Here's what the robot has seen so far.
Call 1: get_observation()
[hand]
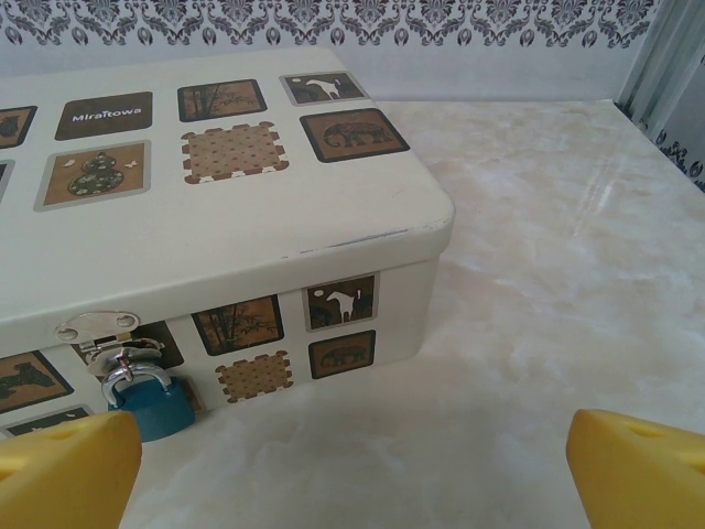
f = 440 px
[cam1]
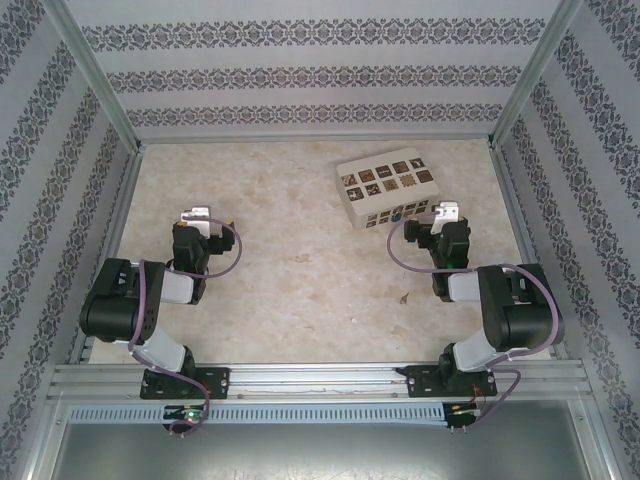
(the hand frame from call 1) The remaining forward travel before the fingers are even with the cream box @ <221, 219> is 6.9 cm.
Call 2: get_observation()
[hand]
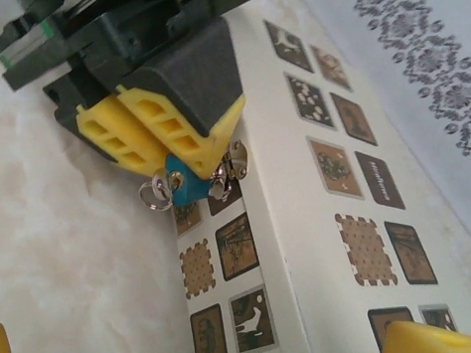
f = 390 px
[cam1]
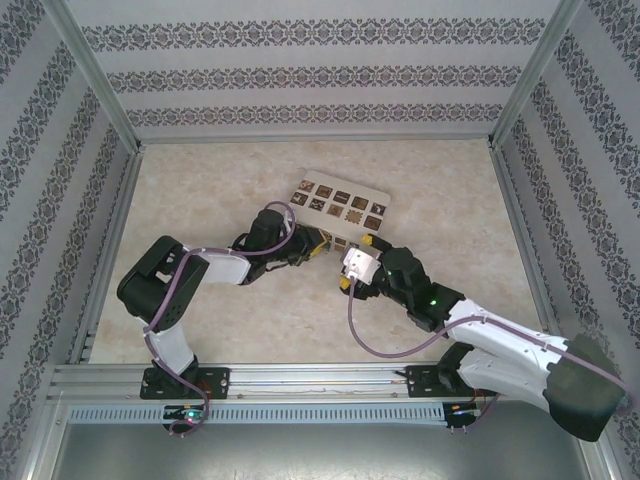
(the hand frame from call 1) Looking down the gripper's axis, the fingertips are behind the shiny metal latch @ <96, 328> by 3.9 cm.
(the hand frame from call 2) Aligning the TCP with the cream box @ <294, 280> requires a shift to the right.
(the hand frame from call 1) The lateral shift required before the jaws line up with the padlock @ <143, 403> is 7.5 cm left.
